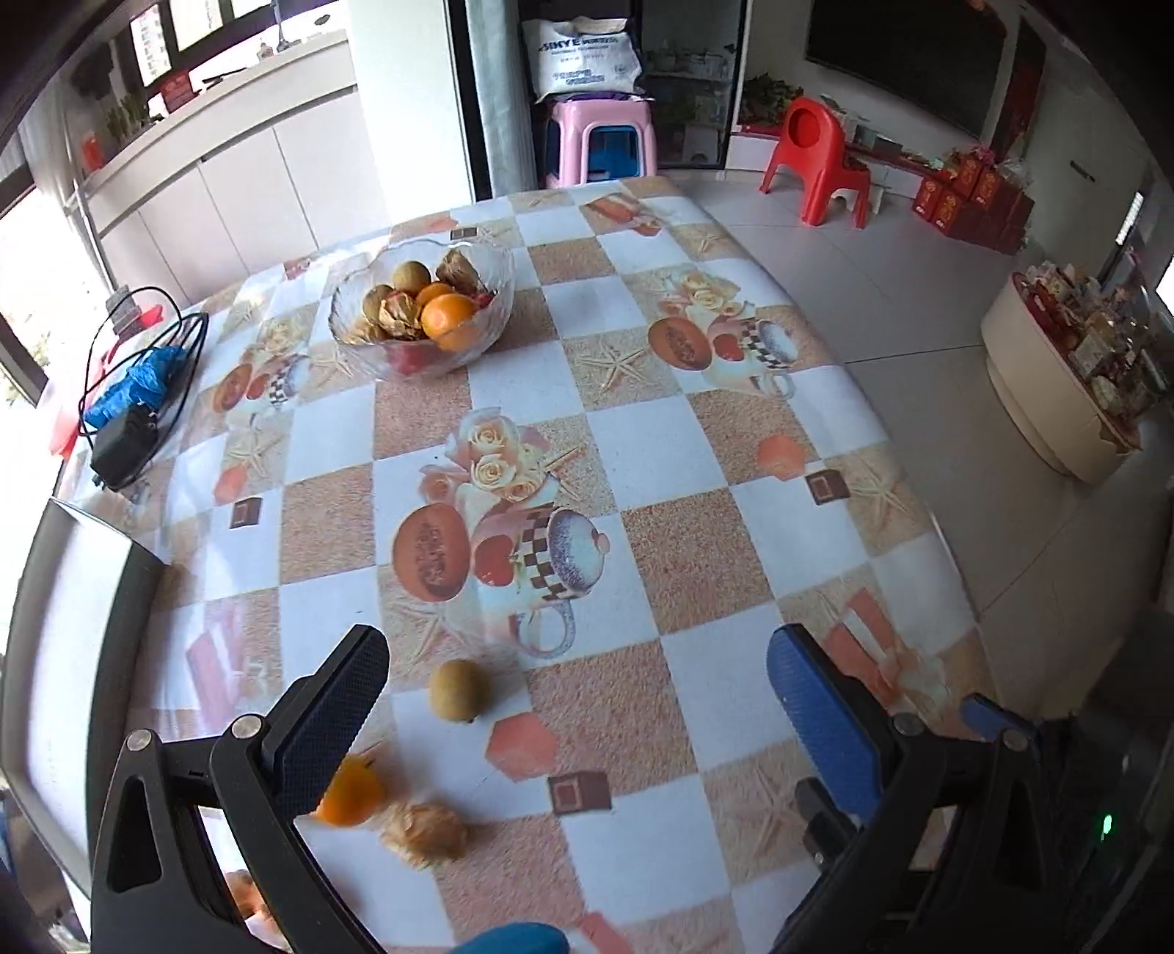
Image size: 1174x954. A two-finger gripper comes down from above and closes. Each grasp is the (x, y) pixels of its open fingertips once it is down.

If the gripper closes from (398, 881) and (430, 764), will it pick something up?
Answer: Yes

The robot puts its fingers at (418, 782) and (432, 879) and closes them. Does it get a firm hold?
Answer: Yes

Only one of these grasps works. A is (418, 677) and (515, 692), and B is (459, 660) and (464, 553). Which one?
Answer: A

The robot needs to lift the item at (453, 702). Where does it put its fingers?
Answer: [[453, 743], [476, 639]]

